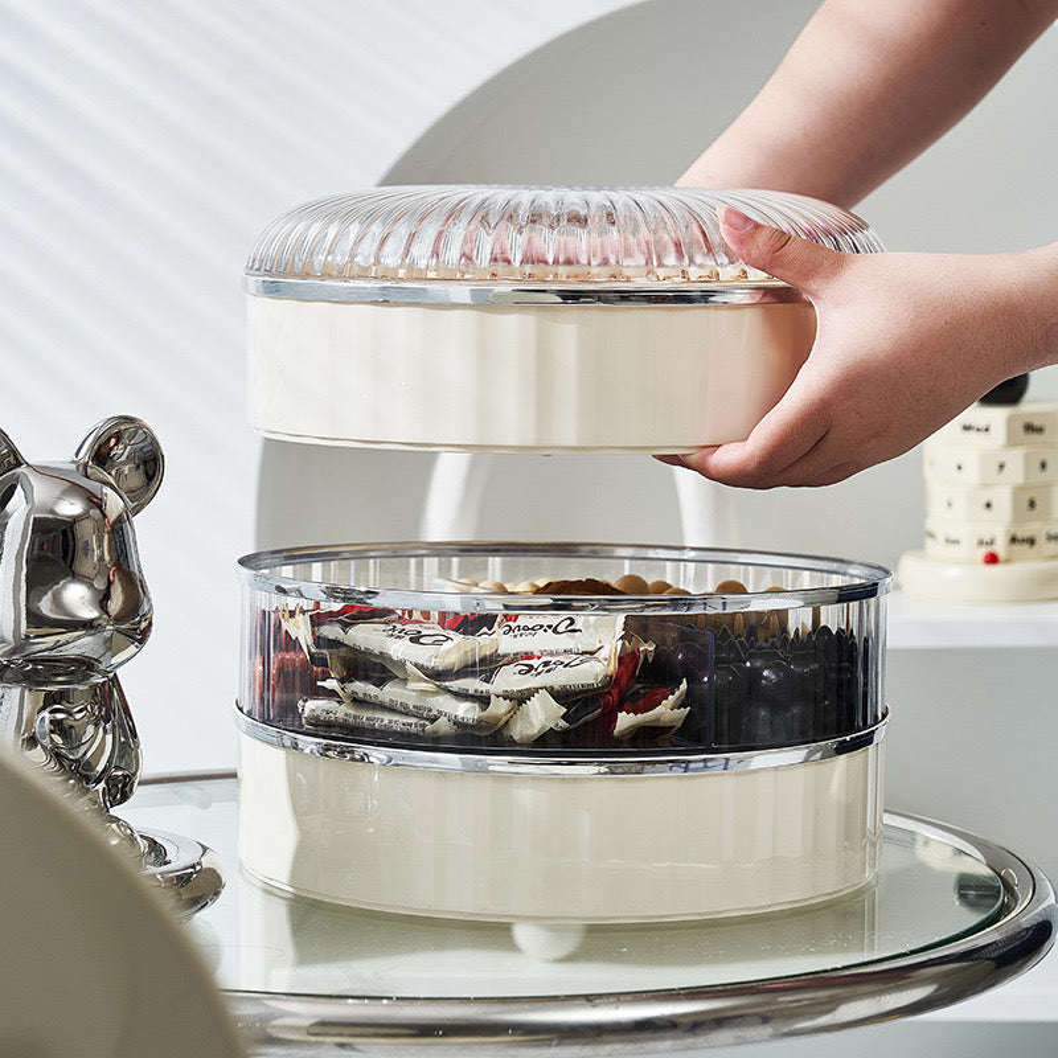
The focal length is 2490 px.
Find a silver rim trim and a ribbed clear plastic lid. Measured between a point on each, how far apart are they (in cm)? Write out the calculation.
Silver rim trim: pixel (556, 605), depth ~ 93.3 cm
Ribbed clear plastic lid: pixel (537, 233), depth ~ 96.3 cm
Gap in the image plane ~ 14.3 cm
Depth gap = 96.3 - 93.3 = 3.0 cm
Distance = sqrt(gap in the image plane**2 + depth gap**2) = sqrt(14.3**2 + 3.0**2) = 14.6 cm
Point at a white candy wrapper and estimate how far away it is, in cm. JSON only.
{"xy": [529, 677], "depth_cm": 93.3}
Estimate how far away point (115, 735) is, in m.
0.953
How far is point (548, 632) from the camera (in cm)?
93.5
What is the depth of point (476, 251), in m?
0.961
